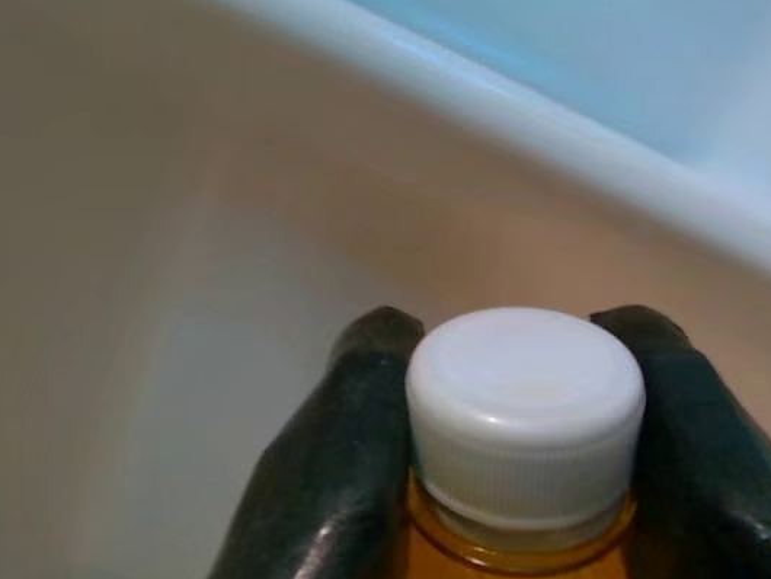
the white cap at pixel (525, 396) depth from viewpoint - 62 millimetres
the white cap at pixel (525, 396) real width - 25 millimetres
